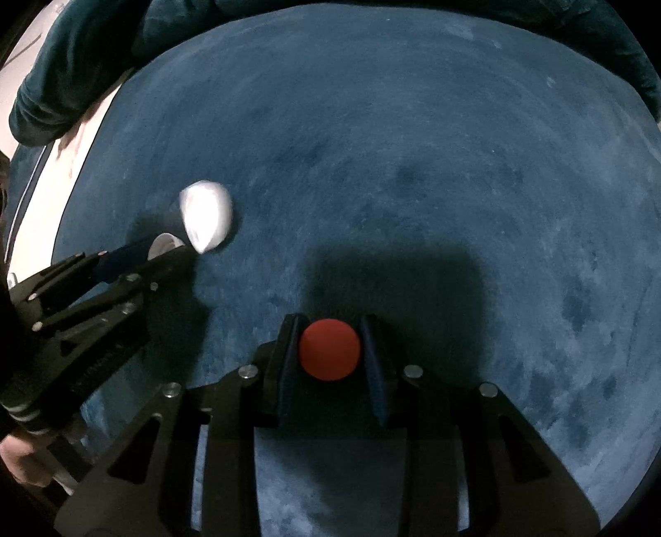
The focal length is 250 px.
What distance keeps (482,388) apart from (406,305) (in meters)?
0.05

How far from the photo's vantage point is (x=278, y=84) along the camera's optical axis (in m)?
0.15

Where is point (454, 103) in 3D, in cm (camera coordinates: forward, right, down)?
(12.2, 8.1, -10.4)

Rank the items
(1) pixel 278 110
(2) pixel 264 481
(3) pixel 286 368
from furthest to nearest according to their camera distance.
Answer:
(1) pixel 278 110 > (2) pixel 264 481 > (3) pixel 286 368

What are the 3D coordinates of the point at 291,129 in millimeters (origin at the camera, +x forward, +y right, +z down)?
(139, -22, -85)

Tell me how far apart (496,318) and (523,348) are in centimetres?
2.3

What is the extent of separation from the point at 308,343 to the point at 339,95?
14.9 centimetres

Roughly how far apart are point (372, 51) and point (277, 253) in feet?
0.57

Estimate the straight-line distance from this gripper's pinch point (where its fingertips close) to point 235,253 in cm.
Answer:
6.7

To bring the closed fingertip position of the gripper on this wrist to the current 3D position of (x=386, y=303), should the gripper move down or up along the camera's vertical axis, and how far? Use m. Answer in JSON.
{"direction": "up", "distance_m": 0.021}

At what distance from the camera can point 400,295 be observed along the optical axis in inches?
4.30

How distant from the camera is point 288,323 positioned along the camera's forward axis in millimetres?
108

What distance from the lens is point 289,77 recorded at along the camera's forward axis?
152 mm

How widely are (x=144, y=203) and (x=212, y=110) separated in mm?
92

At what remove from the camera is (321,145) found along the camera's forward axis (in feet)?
0.43

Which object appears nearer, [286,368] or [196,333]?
[286,368]

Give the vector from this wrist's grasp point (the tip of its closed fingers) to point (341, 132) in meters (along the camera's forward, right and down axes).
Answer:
(0.003, 0.007, -0.114)

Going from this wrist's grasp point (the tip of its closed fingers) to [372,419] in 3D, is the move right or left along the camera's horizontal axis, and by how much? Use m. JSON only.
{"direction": "right", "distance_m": 0.020}

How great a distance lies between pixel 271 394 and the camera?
73 millimetres

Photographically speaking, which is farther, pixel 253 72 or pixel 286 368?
pixel 253 72

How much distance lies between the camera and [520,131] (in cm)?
11.0

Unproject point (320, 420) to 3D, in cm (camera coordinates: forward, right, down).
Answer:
(10.8, -0.3, 7.4)

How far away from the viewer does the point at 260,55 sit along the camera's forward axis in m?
0.17

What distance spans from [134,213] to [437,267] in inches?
8.48

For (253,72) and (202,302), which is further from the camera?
(253,72)

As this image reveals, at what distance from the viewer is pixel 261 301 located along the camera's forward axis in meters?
0.12

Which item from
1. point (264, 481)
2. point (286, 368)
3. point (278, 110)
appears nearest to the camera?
point (286, 368)
